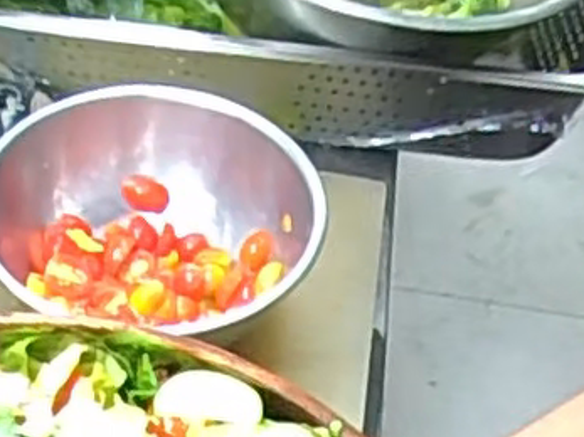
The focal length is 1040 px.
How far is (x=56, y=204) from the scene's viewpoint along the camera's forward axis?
64.3 cm

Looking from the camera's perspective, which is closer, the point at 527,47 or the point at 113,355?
the point at 113,355

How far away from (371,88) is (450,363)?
3.565 ft

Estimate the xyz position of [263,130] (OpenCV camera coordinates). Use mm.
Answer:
(-18, -54, 639)

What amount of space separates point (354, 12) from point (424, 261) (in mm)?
1215

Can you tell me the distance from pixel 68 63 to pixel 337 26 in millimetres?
191

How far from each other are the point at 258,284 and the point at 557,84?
27.2 centimetres

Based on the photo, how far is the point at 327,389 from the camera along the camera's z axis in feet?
2.055

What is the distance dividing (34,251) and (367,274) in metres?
0.215

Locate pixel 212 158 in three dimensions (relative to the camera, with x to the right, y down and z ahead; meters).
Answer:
(-0.050, -0.038, 0.656)

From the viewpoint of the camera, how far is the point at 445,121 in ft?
2.536

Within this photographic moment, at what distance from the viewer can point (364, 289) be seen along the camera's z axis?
67.1cm

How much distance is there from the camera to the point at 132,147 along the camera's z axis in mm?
662

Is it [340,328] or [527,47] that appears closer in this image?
[340,328]

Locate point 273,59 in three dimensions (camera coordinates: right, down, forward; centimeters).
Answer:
(-1.3, -11.0, 72.4)

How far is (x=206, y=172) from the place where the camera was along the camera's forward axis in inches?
26.07

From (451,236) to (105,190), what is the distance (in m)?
1.358

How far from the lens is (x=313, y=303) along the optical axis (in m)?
0.640

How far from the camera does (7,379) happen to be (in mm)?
469

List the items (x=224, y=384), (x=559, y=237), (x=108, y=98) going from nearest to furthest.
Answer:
(x=224, y=384) → (x=108, y=98) → (x=559, y=237)

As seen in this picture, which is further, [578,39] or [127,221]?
[578,39]

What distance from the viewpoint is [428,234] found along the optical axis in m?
1.935

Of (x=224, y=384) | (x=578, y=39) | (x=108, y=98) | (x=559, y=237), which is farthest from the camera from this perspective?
(x=559, y=237)
